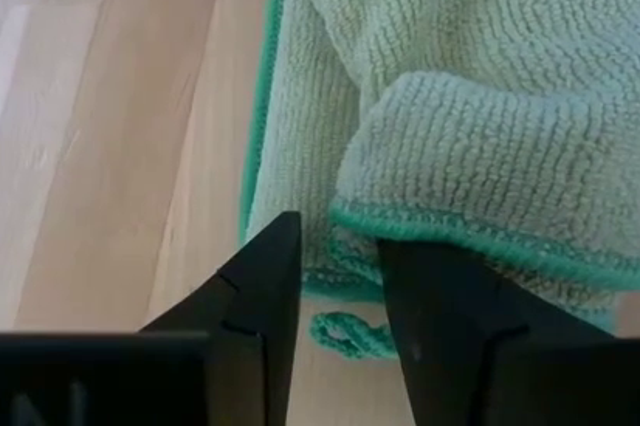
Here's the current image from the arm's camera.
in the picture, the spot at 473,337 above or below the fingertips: below
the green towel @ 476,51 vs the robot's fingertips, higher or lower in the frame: higher
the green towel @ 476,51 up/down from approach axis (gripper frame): up: 0.040 m
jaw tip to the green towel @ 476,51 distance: 0.048 m
